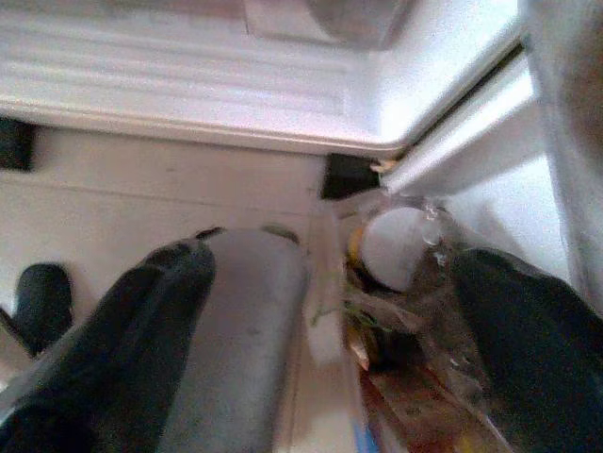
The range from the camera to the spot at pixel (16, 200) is 535 mm.
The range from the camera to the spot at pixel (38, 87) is 458 mm.
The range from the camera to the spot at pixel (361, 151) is 508 mm.
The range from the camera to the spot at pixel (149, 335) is 65 mm.
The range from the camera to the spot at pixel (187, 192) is 553 mm.
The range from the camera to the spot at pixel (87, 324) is 63 mm.
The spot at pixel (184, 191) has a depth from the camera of 553 mm.
